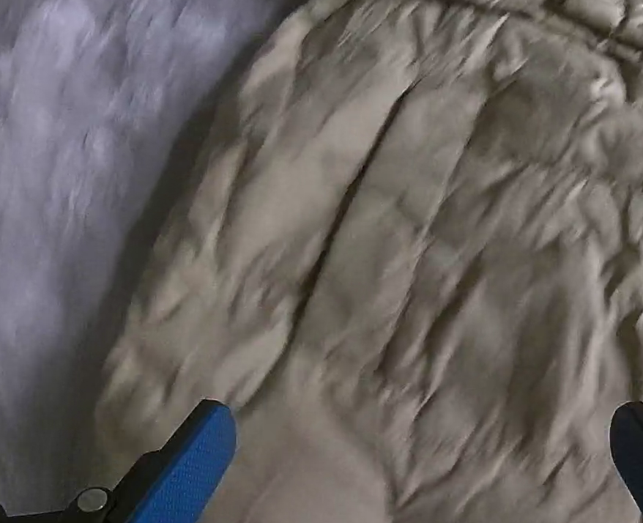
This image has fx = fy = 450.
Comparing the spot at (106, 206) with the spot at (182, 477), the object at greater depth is the spot at (106, 206).
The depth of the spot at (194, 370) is 0.171 m.
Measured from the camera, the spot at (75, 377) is 0.183 m away.
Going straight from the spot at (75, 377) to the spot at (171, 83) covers 0.161 m.
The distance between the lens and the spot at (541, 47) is 0.213 m.
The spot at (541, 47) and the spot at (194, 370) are 0.240 m apart.
